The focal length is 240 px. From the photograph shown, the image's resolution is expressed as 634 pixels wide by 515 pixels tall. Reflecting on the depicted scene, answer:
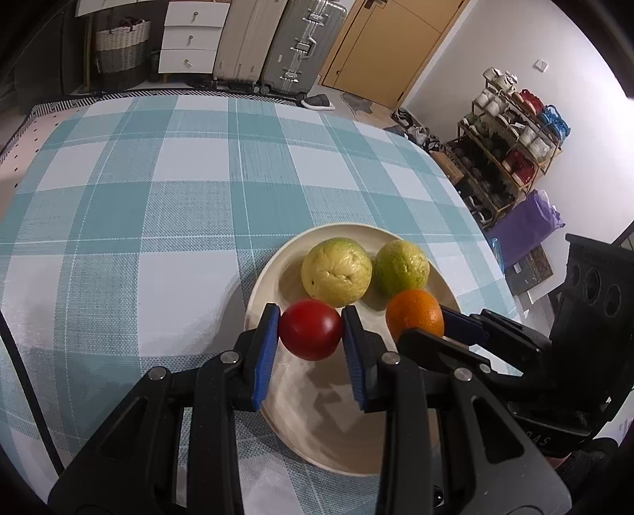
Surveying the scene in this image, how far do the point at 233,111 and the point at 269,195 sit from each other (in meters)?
0.192

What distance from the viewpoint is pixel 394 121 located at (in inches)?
93.62

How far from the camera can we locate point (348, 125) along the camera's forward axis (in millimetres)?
450

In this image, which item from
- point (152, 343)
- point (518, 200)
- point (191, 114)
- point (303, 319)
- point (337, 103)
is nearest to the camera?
point (303, 319)

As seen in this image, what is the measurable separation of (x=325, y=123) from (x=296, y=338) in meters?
0.414

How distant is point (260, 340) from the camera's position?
88 millimetres

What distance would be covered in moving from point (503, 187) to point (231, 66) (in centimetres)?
227.5

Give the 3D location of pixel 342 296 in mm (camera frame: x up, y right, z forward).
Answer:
(-35, 23, 177)

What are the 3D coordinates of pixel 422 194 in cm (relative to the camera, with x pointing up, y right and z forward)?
(9.9, 20.6, 40.9)

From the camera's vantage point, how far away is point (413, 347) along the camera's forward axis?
142mm

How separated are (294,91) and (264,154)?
177.4cm

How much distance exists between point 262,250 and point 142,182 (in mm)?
154

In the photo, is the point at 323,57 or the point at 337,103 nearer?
the point at 323,57

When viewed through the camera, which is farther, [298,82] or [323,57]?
[298,82]

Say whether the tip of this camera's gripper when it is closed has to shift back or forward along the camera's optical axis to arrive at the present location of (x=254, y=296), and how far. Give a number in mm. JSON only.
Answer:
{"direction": "forward", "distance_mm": 32}

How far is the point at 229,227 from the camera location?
224 mm

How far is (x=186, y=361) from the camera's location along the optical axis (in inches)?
5.83

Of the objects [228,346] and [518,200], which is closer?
[228,346]

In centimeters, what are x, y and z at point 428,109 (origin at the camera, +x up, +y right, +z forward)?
(159.7, 134.7, 223.0)

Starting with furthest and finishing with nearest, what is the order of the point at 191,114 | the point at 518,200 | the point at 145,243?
the point at 518,200
the point at 191,114
the point at 145,243

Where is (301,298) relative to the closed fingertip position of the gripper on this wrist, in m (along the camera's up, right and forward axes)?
(-0.007, -0.008, 0.073)

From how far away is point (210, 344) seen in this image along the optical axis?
0.532 ft

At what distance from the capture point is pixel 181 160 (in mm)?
243

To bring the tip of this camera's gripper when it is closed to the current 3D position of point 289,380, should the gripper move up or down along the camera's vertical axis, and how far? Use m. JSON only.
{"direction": "down", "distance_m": 0.064}

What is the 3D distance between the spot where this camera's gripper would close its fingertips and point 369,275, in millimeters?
77

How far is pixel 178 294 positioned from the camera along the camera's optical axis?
17.1cm

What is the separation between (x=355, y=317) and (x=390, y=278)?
11.6 cm
